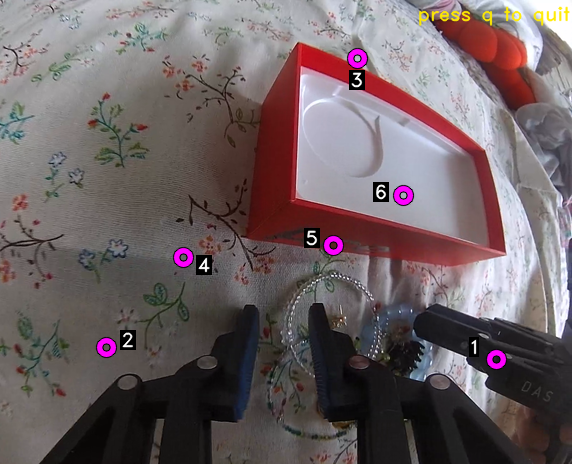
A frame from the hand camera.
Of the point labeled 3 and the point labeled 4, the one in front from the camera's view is the point labeled 4.
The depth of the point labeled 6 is 141 millimetres.
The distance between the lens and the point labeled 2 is 88 millimetres.
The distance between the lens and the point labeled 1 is 94 millimetres.
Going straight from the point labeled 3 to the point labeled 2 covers 322 millimetres.
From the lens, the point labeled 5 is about 141 millimetres away.
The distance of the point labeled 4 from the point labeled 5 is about 78 millimetres.
